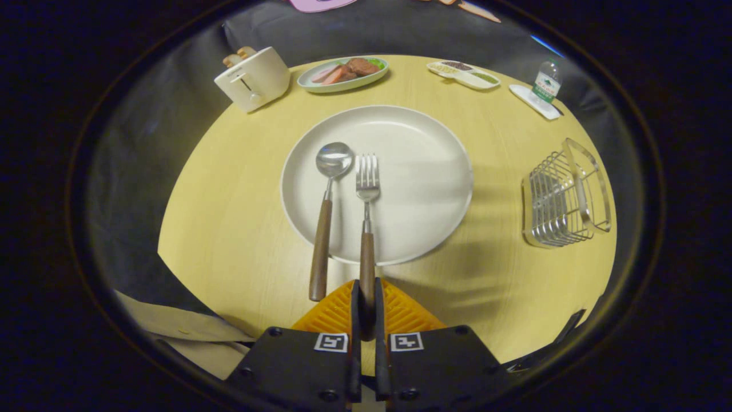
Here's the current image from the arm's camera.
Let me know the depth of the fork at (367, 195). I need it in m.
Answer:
0.193 m
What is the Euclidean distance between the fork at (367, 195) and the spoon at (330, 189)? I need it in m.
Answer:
0.041 m
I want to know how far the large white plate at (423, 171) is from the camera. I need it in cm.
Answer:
20.3 cm
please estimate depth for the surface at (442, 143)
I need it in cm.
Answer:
20.2 cm
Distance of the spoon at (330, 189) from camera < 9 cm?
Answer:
No
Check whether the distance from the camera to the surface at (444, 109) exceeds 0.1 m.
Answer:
Yes
